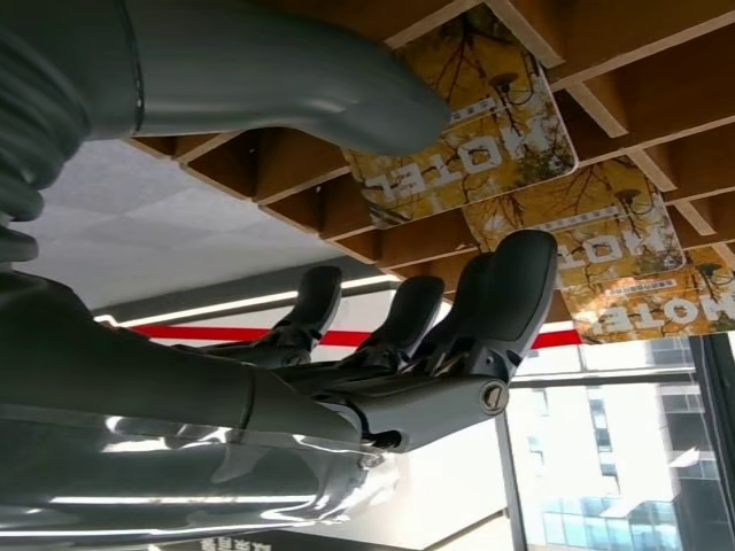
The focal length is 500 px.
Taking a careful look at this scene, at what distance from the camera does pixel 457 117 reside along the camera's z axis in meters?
0.099

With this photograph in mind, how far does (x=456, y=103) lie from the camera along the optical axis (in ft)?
0.320

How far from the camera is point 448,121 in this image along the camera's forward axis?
0.098 m

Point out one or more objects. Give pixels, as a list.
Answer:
- cards [469,138]

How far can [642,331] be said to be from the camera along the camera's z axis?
0.525 feet
